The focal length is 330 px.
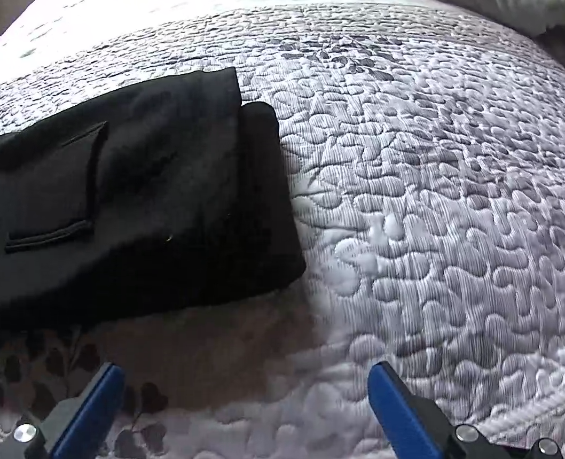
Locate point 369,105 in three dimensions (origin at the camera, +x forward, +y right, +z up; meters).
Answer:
(0.302, 0.087, 0.124)

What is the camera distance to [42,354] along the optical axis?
0.183 m

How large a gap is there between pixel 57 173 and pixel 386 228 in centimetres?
24.8

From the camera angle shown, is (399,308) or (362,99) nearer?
(399,308)

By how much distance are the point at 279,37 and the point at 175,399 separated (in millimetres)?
447

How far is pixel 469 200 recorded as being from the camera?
9.56 inches

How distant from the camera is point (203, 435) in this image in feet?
0.546

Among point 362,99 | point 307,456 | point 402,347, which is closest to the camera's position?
point 307,456

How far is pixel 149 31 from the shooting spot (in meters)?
0.478

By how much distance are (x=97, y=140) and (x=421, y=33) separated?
48.1cm

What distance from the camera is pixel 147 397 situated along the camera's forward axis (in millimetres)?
176

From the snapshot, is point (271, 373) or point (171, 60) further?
point (171, 60)

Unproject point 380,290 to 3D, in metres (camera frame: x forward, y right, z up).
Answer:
(0.206, 0.065, -0.038)

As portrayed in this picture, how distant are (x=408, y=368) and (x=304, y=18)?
50.4cm

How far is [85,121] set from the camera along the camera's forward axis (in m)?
0.224

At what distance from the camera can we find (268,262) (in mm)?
186

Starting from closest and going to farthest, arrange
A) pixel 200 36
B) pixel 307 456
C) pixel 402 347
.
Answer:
1. pixel 307 456
2. pixel 402 347
3. pixel 200 36

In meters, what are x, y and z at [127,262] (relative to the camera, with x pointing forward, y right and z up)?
(0.166, -0.085, -0.016)

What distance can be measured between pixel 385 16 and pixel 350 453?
1.952ft

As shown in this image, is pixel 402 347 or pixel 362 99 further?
pixel 362 99

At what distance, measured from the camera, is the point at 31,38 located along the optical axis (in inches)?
23.97

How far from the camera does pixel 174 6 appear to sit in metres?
0.552

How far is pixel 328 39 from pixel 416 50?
0.123 m
